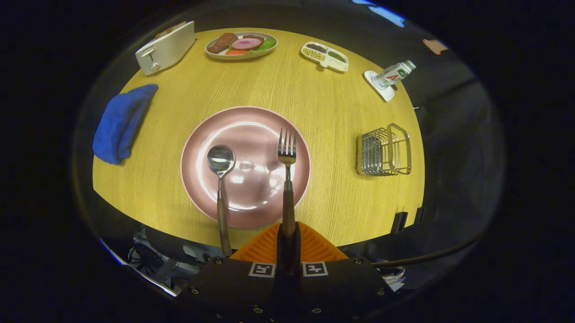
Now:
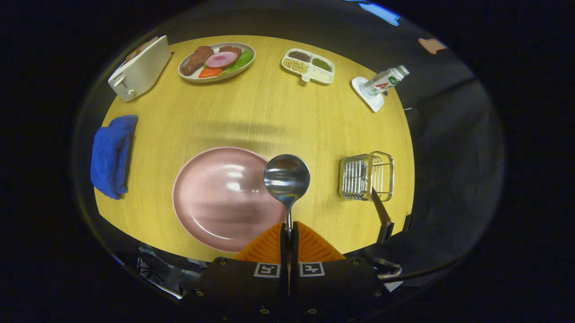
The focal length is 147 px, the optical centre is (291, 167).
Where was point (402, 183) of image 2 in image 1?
[414, 173]
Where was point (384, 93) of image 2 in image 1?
[394, 87]
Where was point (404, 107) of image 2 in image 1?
[413, 105]
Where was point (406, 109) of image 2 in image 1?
[414, 108]
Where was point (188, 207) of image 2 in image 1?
[198, 171]
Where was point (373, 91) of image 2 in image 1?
[385, 82]
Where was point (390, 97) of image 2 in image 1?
[400, 92]
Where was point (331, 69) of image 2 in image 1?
[345, 61]
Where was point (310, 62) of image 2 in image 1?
[326, 53]
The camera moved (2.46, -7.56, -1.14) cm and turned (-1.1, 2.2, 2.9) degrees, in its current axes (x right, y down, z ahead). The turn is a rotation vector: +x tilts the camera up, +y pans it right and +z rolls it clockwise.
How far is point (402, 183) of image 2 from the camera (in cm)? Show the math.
Same point in image 1: (414, 173)
Lens distortion: too large to triangulate
Estimated depth ≈ 43.4 cm
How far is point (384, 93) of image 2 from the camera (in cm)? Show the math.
Same point in image 1: (394, 87)
Lens distortion: too large to triangulate
Estimated depth ≈ 49.1 cm
